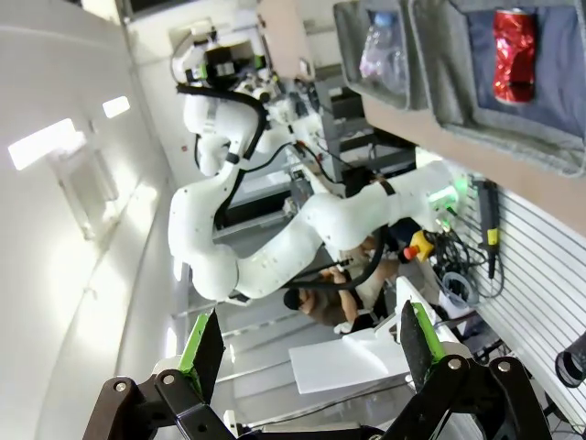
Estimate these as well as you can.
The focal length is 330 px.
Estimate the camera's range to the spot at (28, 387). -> about 3.9 ft
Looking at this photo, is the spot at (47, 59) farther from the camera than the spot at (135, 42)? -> nope
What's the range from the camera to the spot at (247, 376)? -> about 10.6 ft
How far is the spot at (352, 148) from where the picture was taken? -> about 7.5 ft
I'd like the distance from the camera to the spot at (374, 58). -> about 2.1 ft
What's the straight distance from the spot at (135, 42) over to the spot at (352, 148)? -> about 15.2 ft
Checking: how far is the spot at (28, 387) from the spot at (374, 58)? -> about 6.6 ft
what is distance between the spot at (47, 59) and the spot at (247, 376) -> about 11.8 ft
